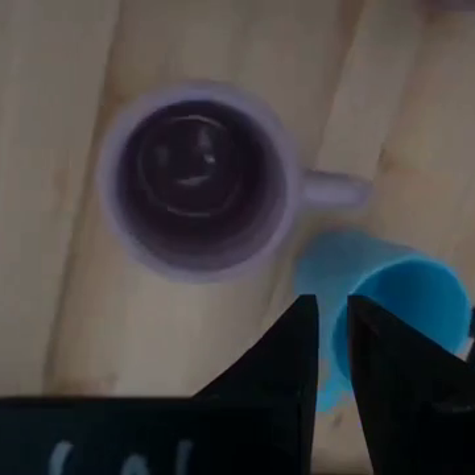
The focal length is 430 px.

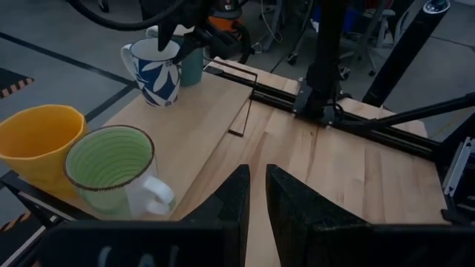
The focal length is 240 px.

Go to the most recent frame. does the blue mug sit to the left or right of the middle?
Left
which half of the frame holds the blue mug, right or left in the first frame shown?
Right
